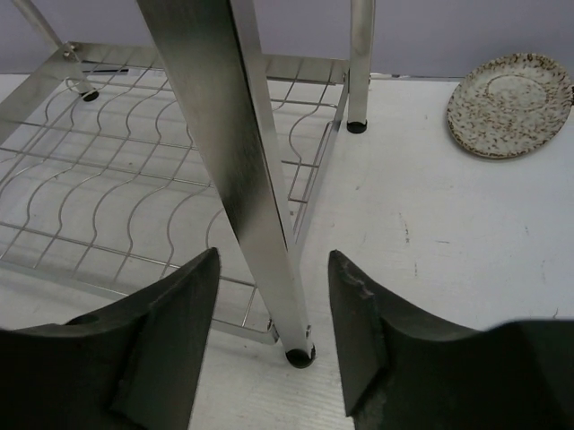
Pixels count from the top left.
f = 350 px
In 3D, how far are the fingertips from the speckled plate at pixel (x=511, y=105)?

The speckled plate is 38.5 cm away.

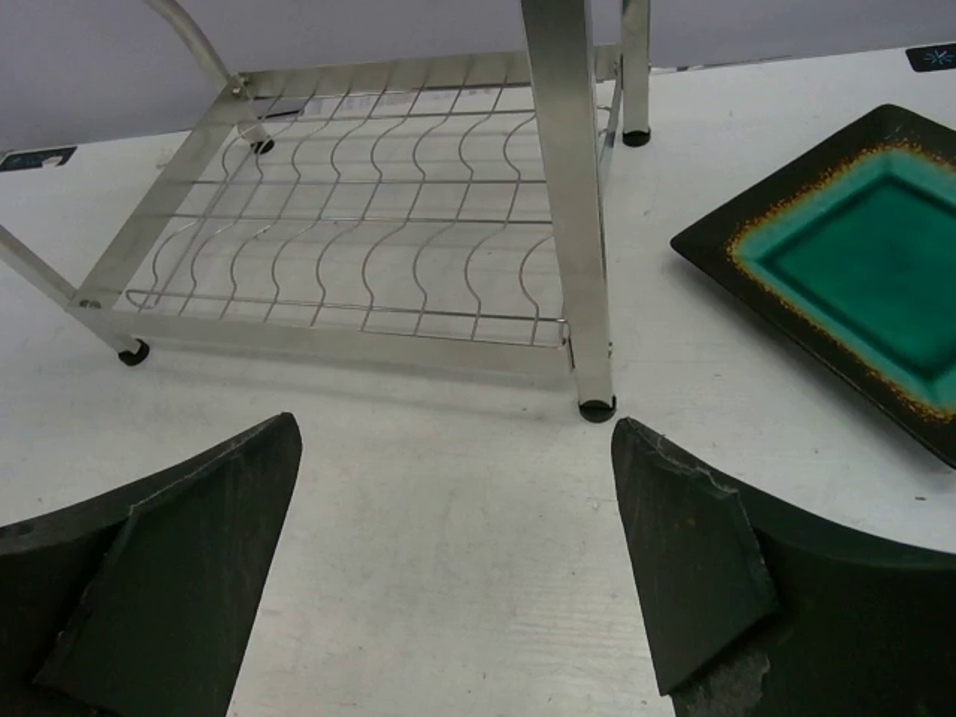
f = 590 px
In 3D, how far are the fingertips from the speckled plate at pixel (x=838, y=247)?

The speckled plate is 34.8 cm away.

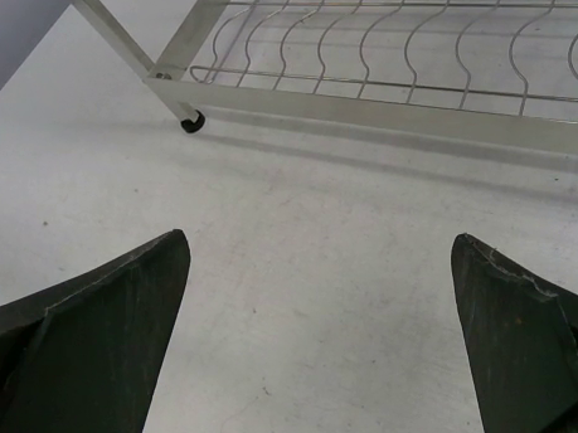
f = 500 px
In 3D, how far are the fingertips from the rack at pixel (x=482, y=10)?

The rack at pixel (x=482, y=10) is 35.0 cm away.

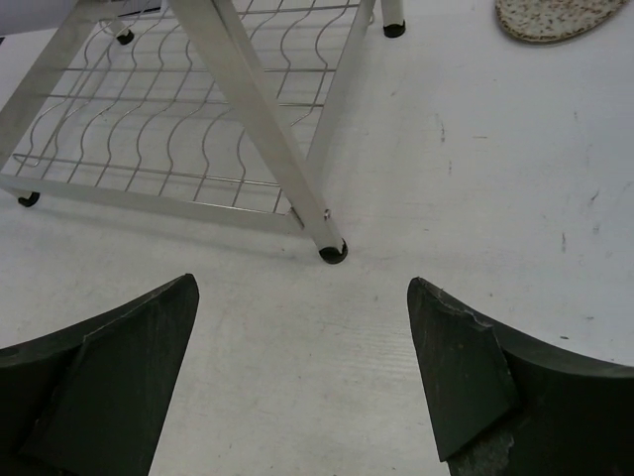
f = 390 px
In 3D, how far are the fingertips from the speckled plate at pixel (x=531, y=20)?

The speckled plate is 37.5 cm away.

